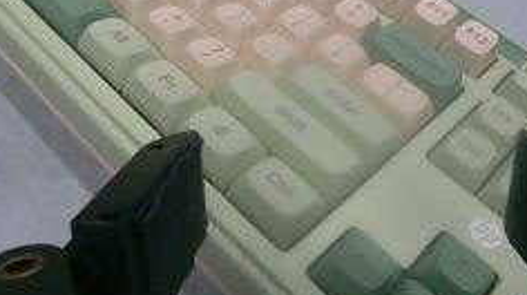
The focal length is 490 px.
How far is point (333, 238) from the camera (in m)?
0.131
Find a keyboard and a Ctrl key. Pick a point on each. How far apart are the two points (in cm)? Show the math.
Keyboard: pixel (179, 5), depth: about 17.1 cm
Ctrl key: pixel (271, 195), depth: about 12.7 cm
Offset across the image: about 7.3 cm
Depth offset = 17.1 - 12.7 = 4.4 cm
Distance = sqrt(offset across the image^2 + depth offset^2) = sqrt(7.3^2 + 4.4^2) = 8.5 cm
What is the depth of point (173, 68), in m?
0.147
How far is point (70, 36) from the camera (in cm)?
15.2
